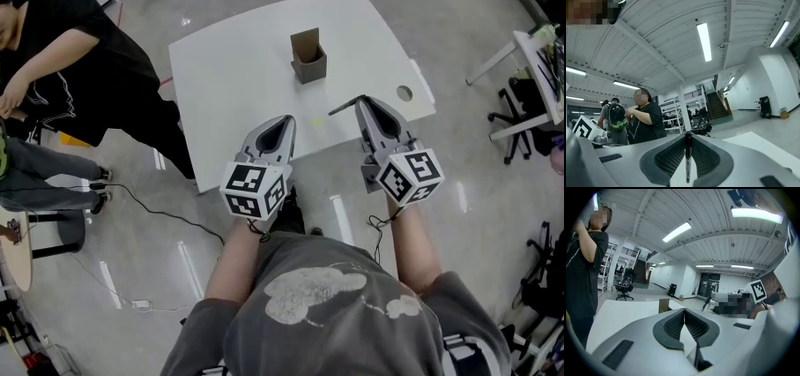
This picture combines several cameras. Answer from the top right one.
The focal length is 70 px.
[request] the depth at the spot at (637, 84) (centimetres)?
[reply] about 306.7cm
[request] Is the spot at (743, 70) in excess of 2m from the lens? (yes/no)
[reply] yes
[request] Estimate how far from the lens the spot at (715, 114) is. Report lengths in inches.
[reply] about 156.8in
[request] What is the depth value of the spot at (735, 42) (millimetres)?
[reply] about 1622mm
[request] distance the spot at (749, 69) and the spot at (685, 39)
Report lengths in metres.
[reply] about 3.029m
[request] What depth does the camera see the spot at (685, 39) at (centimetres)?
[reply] about 168.5cm
